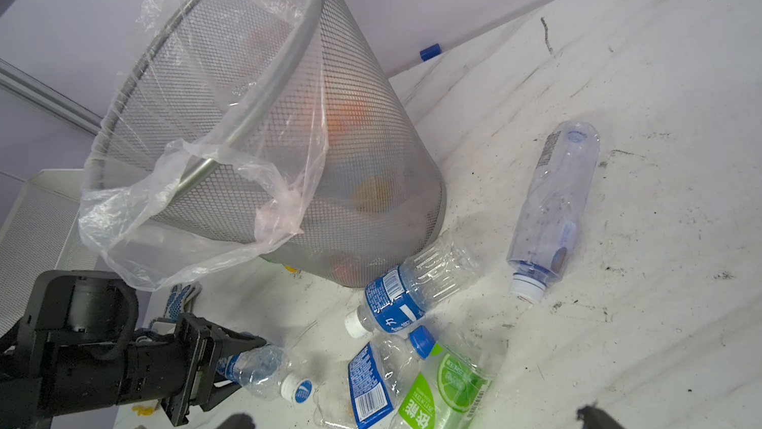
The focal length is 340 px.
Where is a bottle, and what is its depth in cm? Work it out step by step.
Location: (548, 226)
Endpoints: (525, 300), (583, 122)
Apparent size = sqrt((583 - 525)**2 + (300 - 122)**2) = 187 px
Actual size ~ 18.4 cm
Depth = focal length * actual size / apparent size = 340 * 18.4 / 187 = 33.5 cm
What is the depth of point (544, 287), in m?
0.328
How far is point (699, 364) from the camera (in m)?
0.282
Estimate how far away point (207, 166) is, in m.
0.193
